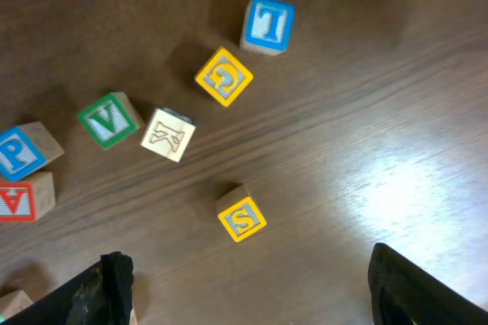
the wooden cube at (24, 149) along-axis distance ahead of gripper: 10.9 cm
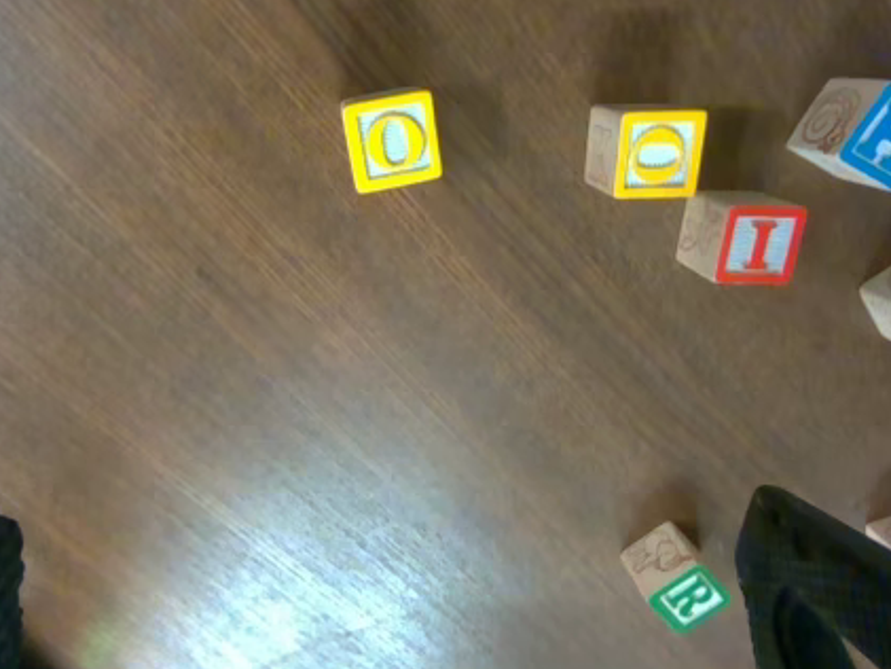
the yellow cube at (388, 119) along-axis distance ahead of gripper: 16.4 cm
